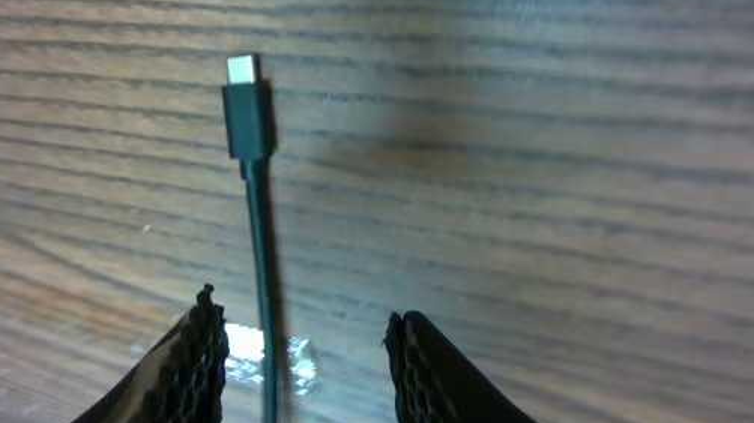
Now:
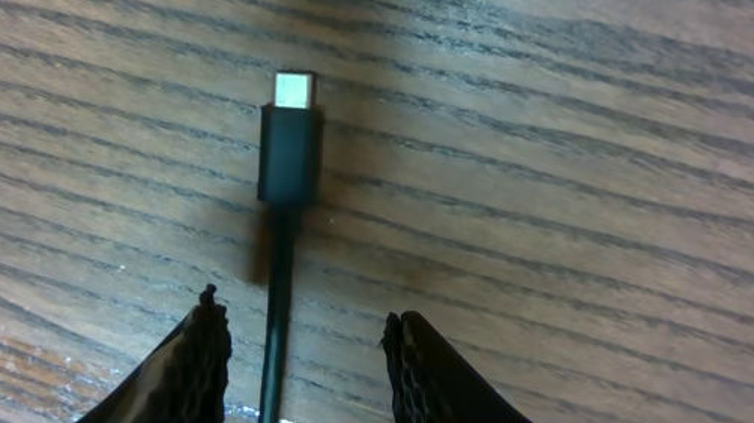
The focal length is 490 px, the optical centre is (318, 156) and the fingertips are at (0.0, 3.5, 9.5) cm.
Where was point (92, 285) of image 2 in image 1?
[129, 244]
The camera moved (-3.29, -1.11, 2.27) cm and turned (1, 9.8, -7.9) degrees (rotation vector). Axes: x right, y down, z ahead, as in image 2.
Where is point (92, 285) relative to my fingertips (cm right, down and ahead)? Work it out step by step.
Match in image 1: (129, 244)
Lens distortion: small
With the camera's turn undone = (129, 244) rotated by (-1, -9.8, 7.9) degrees = (12, 226)
Disparity in x = 12 - 92 = -80 px
Pixels from centre = 12 - 318 = -306 px
Depth = (focal length · move right - pixels from centre · move ahead) / disparity = (490 · (-3.29) - (-306) · 2.27) / (-80) = (-1612.1 - (-694.62)) / (-80) = -917.48 / (-80) = 11.5 cm
Right of the camera = (x - centre x) · depth / focal length = (92 - 318) · 11.5 / 490 = -5.3 cm
Down from the camera = (y - centre y) · depth / focal length = (285 - 156) · 11.5 / 490 = 3.0 cm
From the fingertips = (right, down, depth) - fingertips = (-5.3, 3.0, 11.5) - (0.0, 3.5, 9.5) = (-5.3, -0.5, 2.0) cm
Is that point where the fingertips would close? no
